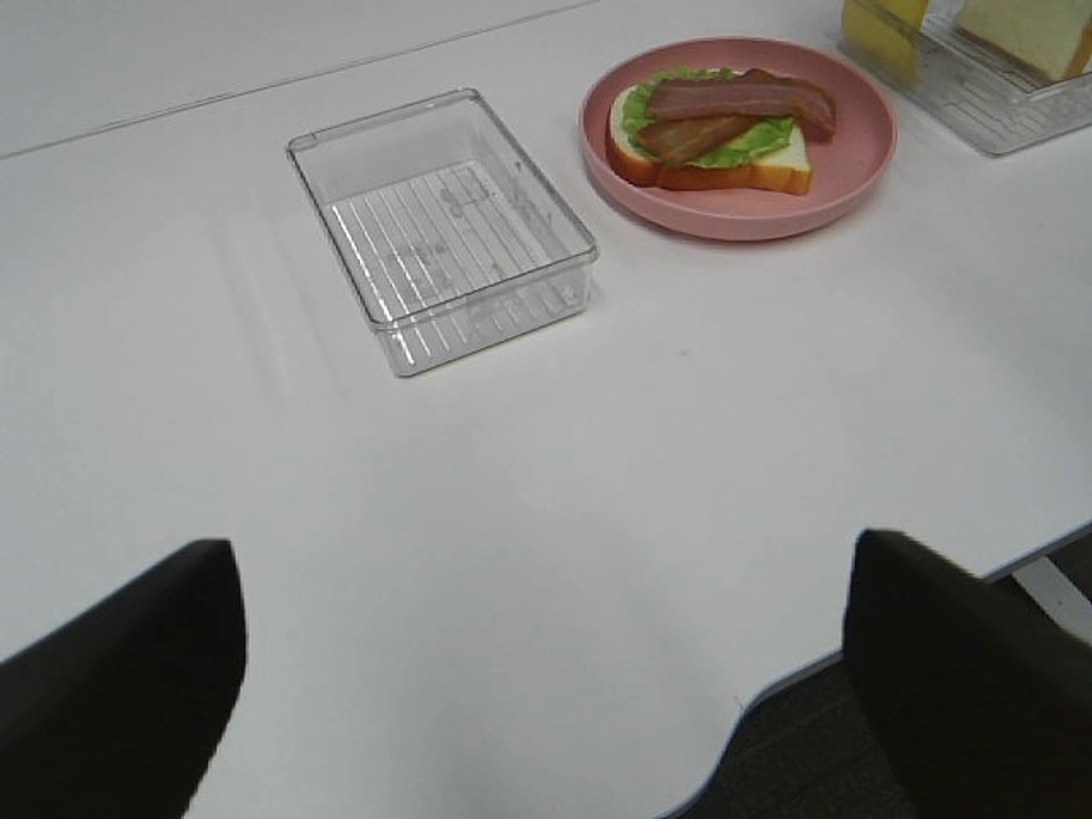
If the robot picked up the sandwich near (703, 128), it would carry it to the box near (464, 255) by moving it to the left in the frame.
Left/right direction to push the bacon strip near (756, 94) to the box near (464, 255): left.
the on-screen vertical direction for getting the bacon strip to the box near (464, 255) is down
The horizontal direction the lettuce must move in the image to reach the box near (464, 255) is left.
To sit at the horizontal centre of the frame, the plate near (850, 162) should move left.
